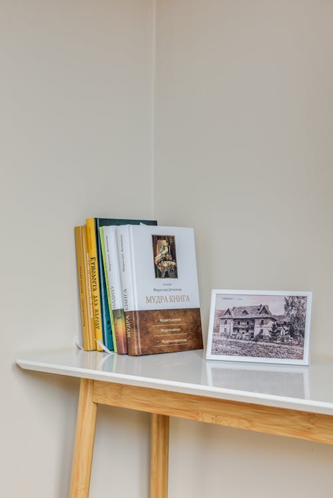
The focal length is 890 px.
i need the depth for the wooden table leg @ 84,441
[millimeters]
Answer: 1451 millimeters
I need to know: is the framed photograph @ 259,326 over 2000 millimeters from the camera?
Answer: No
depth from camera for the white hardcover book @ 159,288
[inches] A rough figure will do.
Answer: 61 inches
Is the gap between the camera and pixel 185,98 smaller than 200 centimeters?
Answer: Yes
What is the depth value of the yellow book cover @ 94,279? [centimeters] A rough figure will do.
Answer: 156 centimeters
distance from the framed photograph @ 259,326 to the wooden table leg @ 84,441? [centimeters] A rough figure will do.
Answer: 34 centimeters
